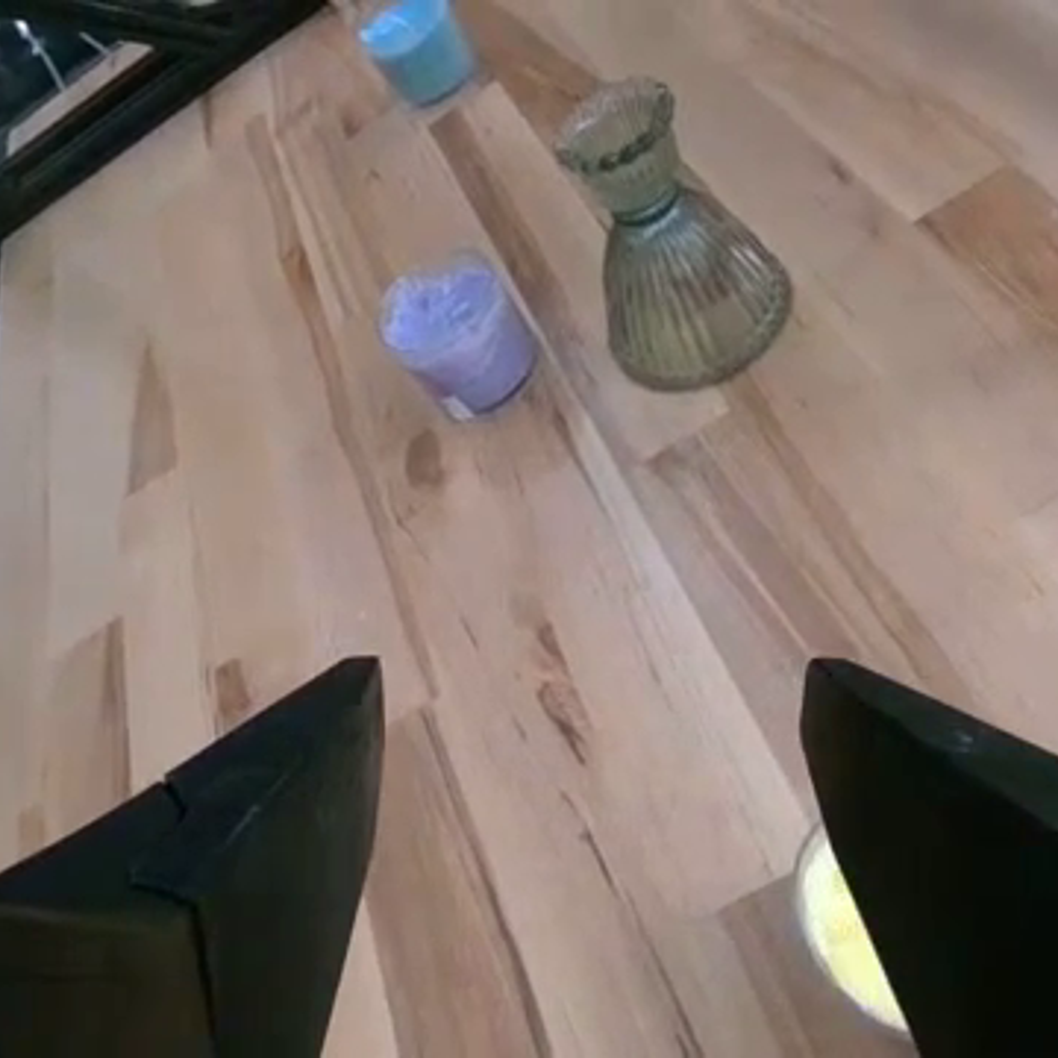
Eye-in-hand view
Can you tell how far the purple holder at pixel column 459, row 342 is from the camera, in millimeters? around 351 millimeters
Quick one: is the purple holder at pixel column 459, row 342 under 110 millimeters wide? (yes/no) yes
